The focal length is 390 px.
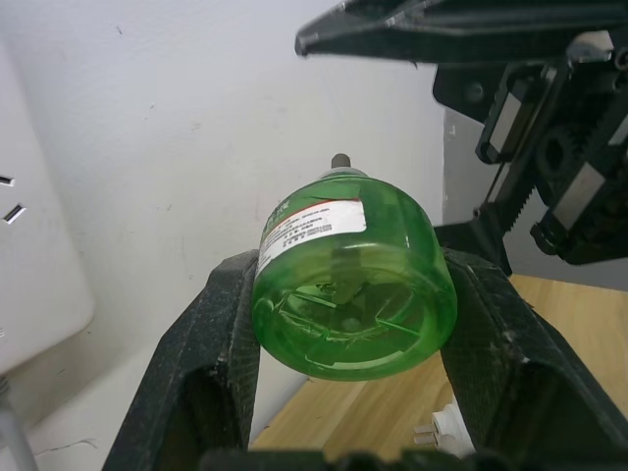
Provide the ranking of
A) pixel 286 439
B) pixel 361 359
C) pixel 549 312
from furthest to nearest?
pixel 549 312 > pixel 286 439 > pixel 361 359

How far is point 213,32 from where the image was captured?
0.25 metres

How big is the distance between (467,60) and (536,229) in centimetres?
6.5

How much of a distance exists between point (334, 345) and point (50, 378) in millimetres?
176

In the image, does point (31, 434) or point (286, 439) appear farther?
point (286, 439)

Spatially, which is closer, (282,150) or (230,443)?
(230,443)

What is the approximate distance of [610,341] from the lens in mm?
369

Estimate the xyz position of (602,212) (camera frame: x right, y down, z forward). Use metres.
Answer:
(0.074, -0.005, 0.096)

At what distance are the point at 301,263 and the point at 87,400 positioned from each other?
19.9 centimetres

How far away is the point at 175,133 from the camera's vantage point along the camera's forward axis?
0.24m

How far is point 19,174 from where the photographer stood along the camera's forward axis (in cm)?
14.8

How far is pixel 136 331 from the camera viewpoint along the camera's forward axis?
0.743ft

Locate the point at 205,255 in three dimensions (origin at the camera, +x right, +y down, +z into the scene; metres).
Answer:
(-0.071, 0.016, 0.265)

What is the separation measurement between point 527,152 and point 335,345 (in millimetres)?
90

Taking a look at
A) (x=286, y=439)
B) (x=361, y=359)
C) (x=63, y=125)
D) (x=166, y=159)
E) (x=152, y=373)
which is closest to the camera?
(x=152, y=373)

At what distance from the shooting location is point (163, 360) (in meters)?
0.06

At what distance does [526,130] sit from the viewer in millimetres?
120

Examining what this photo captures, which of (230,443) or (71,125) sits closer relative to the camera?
(230,443)

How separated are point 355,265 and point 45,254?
14.8 cm

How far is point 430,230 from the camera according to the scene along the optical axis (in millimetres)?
79

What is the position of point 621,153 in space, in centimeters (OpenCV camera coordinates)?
(7.0, -1.8, 8.6)

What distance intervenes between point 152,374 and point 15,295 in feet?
0.42

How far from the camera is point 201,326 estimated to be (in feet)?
0.22
